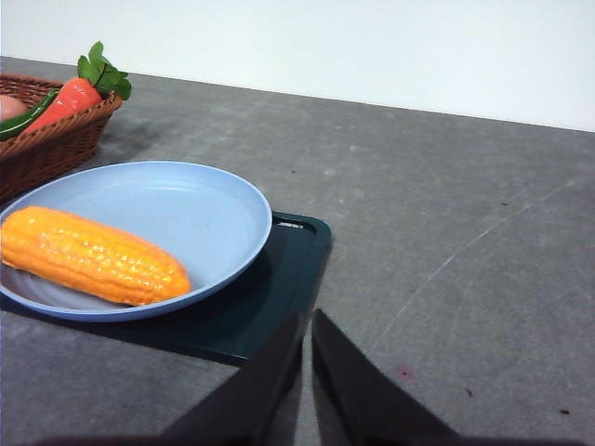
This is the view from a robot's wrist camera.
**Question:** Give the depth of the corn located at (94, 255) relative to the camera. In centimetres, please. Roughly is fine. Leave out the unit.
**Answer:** 26

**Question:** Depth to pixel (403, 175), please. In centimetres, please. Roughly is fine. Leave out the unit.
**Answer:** 48

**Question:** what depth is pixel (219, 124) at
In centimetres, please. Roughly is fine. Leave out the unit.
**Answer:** 57

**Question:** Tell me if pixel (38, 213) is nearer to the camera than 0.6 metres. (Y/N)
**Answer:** Y

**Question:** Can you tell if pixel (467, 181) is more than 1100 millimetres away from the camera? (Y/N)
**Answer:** N

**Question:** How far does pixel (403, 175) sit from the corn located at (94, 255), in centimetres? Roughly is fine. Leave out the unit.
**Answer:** 33

